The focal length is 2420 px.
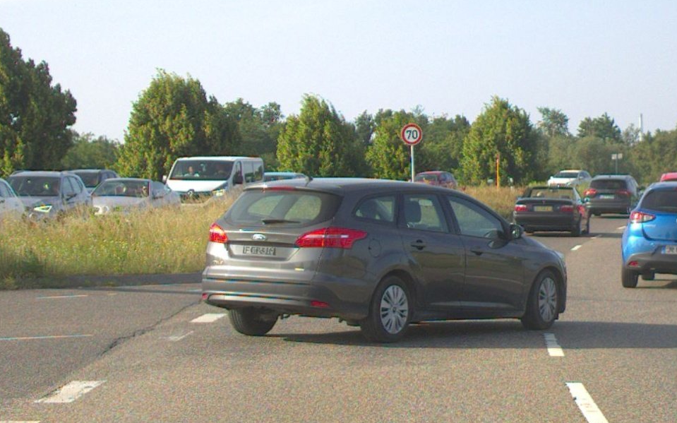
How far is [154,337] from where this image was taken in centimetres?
2264

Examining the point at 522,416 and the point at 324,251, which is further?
the point at 324,251

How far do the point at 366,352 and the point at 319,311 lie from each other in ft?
1.94

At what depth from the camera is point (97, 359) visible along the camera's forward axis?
20.0m

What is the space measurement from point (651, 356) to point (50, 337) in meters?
5.63

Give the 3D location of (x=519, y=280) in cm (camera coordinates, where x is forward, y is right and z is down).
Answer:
(2326, 175, 66)

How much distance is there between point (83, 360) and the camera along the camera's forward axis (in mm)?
19957

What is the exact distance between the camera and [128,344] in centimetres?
2183

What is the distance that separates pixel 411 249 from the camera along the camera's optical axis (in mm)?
22172

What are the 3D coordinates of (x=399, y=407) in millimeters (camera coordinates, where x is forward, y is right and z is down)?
(16097, 403, 1293)

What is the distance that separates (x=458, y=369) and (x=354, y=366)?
2.89ft

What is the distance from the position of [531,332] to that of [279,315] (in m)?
2.89

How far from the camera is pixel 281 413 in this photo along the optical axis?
15560 millimetres

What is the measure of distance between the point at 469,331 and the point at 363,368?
4.84 meters

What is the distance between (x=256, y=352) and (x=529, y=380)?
3.55m

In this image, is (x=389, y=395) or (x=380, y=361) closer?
(x=389, y=395)

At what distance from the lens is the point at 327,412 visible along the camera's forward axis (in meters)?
15.7

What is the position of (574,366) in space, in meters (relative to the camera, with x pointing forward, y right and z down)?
(19.71, 1.92, 1.25)

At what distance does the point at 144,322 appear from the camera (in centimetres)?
2495

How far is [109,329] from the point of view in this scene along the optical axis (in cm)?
2379

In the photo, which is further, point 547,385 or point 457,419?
point 547,385

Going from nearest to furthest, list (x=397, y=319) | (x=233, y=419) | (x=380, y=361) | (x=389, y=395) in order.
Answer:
(x=233, y=419), (x=389, y=395), (x=380, y=361), (x=397, y=319)

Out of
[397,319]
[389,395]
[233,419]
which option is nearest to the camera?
[233,419]
